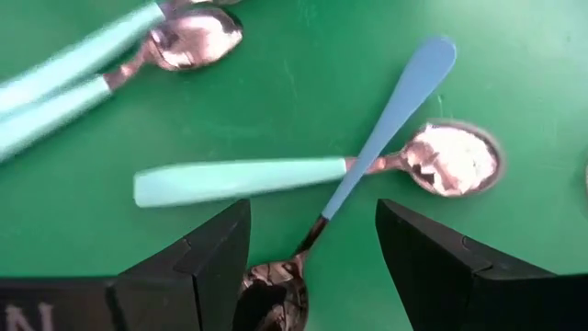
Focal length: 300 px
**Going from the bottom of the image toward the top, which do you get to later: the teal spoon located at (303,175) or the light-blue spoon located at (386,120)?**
the light-blue spoon

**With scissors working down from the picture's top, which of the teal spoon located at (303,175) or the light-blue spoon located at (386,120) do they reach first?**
the light-blue spoon

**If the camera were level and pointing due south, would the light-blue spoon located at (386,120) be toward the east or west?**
west

